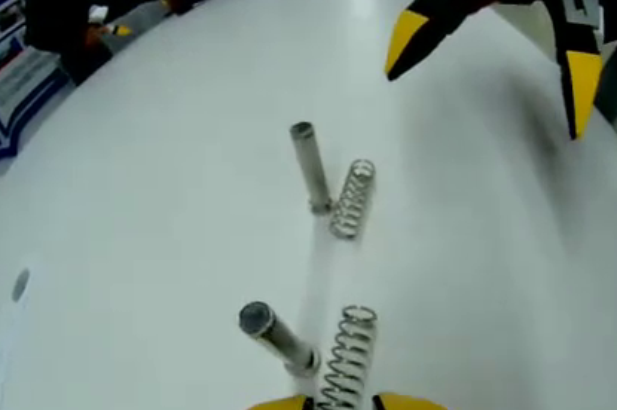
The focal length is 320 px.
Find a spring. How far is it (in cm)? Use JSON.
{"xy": [339, 392], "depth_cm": 12.9}
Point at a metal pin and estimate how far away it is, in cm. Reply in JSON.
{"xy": [304, 132], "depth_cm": 14.0}
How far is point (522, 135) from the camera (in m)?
0.201
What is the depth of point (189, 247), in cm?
18.9
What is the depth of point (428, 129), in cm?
21.6
